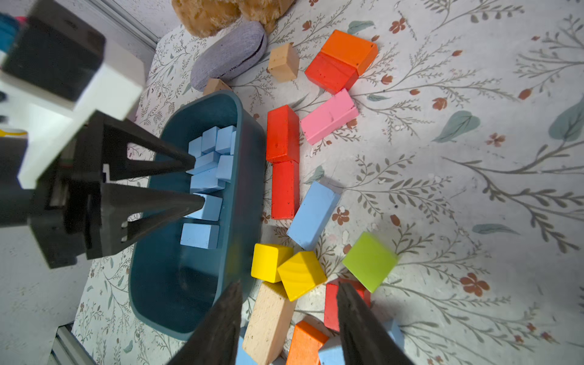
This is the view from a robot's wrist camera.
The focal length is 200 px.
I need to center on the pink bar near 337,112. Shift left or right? right
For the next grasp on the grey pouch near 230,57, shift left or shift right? left
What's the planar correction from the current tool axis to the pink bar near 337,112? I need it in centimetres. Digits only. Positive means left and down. [-4.9, -5.0]
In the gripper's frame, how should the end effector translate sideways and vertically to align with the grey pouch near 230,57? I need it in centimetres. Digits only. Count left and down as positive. [9.5, -10.3]
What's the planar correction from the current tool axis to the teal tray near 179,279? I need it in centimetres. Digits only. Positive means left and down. [15.6, 15.6]
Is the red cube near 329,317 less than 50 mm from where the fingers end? no
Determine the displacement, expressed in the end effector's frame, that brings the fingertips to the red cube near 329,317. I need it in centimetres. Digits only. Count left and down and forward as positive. [-3.0, 7.4, 3.6]
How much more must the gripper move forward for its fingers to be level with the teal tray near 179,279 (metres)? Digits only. 0.132
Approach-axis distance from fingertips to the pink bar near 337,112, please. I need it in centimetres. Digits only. 16.2
